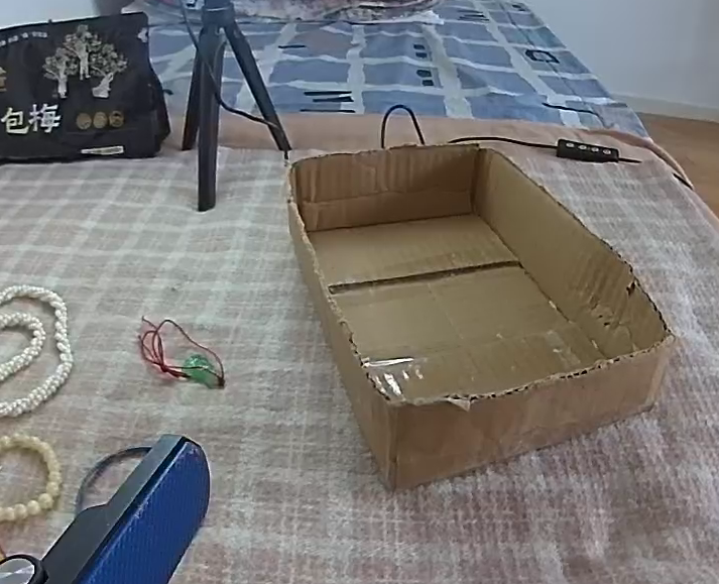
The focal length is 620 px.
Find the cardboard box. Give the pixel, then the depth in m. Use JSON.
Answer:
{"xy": [473, 297], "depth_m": 0.413}

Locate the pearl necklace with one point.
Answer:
(24, 347)

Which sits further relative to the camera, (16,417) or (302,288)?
(302,288)

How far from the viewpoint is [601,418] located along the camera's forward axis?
304 millimetres

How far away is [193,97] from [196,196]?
118mm

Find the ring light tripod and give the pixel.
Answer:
(207,124)

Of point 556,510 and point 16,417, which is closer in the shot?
point 556,510

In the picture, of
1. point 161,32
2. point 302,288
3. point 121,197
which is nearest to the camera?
point 302,288

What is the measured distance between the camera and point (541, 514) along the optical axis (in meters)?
0.278

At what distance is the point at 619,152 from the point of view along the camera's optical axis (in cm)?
61.6

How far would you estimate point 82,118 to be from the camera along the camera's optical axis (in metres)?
0.576

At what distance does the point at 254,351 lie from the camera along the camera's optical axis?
0.374 metres

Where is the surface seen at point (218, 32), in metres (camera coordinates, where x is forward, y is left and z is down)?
(0.506, 0.131, -0.224)

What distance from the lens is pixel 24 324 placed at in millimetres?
392

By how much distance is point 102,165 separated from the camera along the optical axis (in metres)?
0.586

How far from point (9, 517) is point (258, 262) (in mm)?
254

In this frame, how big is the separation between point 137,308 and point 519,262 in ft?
0.900

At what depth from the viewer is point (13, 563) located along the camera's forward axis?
2.86 inches

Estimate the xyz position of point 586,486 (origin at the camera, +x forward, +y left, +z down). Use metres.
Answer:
(0.291, -0.112, 0.101)

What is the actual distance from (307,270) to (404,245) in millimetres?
104
